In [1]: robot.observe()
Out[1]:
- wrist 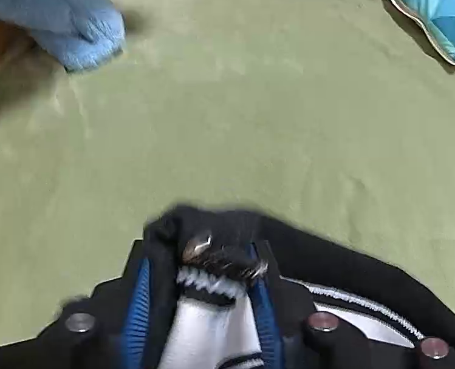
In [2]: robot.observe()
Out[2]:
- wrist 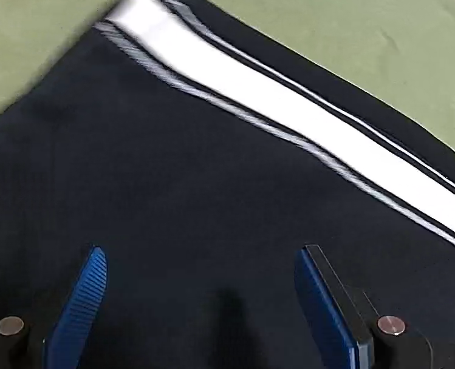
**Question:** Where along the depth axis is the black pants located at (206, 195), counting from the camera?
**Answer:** Approximately 17.6 cm.

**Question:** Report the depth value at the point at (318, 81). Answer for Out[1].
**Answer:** The camera is 43.8 cm from the point at (318, 81).

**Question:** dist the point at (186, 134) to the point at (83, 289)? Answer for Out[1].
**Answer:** Estimated: 18.4 cm.

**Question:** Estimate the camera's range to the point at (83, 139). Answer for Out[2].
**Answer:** Looks like 16.9 cm.

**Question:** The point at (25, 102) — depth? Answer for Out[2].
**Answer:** It's roughly 17.2 cm from the lens.

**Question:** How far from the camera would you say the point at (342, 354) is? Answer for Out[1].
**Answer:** It's roughly 7.2 cm from the lens.

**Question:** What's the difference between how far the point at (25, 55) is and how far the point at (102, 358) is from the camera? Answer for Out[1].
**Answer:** About 36.3 cm.

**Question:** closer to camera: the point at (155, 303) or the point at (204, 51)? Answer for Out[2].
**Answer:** That would be the point at (155, 303).

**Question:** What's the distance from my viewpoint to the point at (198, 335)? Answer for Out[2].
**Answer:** About 14.9 cm.

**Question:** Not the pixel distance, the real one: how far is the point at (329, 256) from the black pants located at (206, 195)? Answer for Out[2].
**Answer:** ~7.0 cm

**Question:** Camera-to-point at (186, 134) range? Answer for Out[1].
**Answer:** About 37.3 cm from the camera.

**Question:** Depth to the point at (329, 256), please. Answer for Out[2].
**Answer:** About 18.5 cm from the camera.

